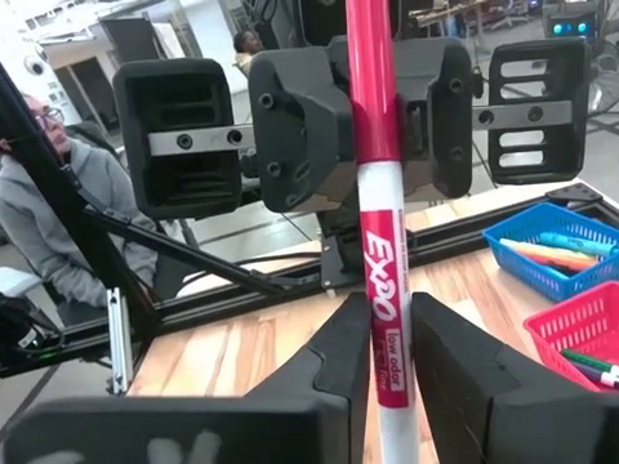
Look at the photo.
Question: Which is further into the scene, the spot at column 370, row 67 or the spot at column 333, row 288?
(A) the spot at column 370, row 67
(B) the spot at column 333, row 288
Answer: B

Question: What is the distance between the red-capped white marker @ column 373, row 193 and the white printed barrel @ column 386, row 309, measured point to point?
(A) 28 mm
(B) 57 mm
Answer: A

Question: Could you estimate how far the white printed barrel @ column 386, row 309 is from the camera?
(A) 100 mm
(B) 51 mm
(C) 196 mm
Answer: A

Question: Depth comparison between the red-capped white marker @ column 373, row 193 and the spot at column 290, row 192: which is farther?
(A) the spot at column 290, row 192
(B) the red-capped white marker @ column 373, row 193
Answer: A

